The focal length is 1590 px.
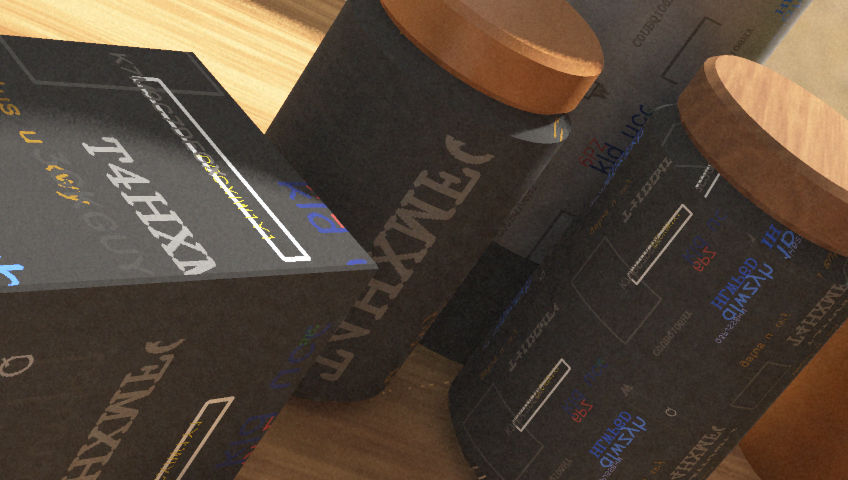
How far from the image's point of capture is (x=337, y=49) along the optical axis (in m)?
0.370

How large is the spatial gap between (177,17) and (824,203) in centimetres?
26.0

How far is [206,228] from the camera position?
11.92 inches

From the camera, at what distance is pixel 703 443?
15.64 inches

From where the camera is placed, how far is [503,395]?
0.408 metres

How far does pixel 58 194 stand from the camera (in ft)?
0.931

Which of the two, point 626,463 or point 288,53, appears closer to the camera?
point 626,463

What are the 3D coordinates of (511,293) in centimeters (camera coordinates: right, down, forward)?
(2.5, 1.5, 45.0)

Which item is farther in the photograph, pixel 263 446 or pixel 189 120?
pixel 263 446

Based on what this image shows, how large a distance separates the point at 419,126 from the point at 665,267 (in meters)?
0.069

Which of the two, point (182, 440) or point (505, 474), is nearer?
point (182, 440)

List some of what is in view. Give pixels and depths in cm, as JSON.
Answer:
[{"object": "jar", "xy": [426, 152], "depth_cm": 36.1}]

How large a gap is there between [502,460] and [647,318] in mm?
57

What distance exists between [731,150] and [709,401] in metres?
0.063

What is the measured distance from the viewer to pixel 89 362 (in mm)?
285

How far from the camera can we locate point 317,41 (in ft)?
1.946

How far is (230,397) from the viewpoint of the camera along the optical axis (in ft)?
1.077

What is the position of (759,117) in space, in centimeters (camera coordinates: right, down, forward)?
(7.9, -2.9, 37.2)
